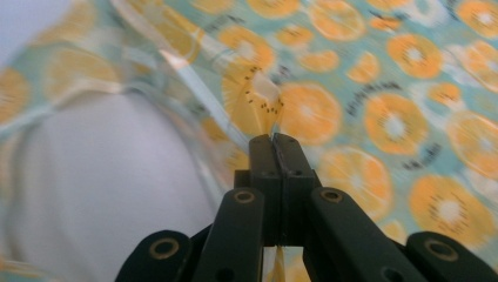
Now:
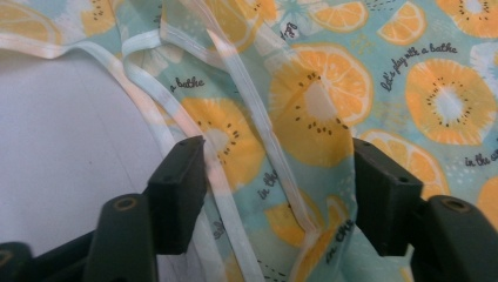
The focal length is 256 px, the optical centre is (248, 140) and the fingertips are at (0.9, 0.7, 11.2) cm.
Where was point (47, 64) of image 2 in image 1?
[114, 97]
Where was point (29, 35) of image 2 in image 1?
[100, 77]
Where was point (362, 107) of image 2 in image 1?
[333, 128]
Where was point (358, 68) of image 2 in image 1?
[331, 99]
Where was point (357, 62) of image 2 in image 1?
[330, 95]
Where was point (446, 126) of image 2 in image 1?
[392, 141]
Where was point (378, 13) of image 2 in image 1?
[346, 60]
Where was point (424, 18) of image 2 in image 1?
[378, 63]
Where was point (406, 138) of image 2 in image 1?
[364, 149]
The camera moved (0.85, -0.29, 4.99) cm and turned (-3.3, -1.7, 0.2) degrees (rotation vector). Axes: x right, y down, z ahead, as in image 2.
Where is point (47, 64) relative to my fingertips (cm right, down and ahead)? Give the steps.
Match in image 1: (114, 97)
Lens distortion: small
Without the rotation = (114, 97) rotated by (3.3, 1.7, -0.2) degrees = (122, 83)
Disparity in x = 122 - 47 = 75 px
Pixels from centre = 122 - 248 = -126 px
Depth = (focal length × move right - pixels from centre × move ahead) / disparity = (256 × 0.85 - (-126) × 4.99) / 75 = (217.6 - (-628.74)) / 75 = 846.34 / 75 = 11.3 cm
Right of the camera = (x - centre x) × depth / focal length = (47 - 248) × 11.3 / 256 = -8.9 cm
Down from the camera = (y - centre y) × depth / focal length = (64 - 140) × 11.3 / 256 = -3.4 cm
From the fingertips = (right, down, depth) - fingertips = (-8.9, -3.4, 11.3) - (0.9, 0.7, 11.2) = (-9.8, -4.1, 0.1) cm
Between the fingers? no
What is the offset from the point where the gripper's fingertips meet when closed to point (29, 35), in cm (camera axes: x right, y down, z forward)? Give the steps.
Match in image 1: (100, 77)
Lens distortion: small
Without the rotation = (100, 77) rotated by (3.3, 1.7, -0.2) degrees = (107, 63)
Disparity in x = 107 - 29 = 78 px
Pixels from centre = 107 - 248 = -141 px
Depth = (focal length × move right - pixels from centre × move ahead) / disparity = (256 × 0.85 - (-141) × 4.99) / 78 = (217.6 - (-703.59)) / 78 = 921.19 / 78 = 11.8 cm
Right of the camera = (x - centre x) × depth / focal length = (29 - 248) × 11.8 / 256 = -10.1 cm
Down from the camera = (y - centre y) × depth / focal length = (35 - 140) × 11.8 / 256 = -4.8 cm
From the fingertips = (right, down, depth) - fingertips = (-10.1, -4.8, 11.8) - (0.9, 0.7, 11.2) = (-11.0, -5.5, 0.6) cm
Between the fingers? no
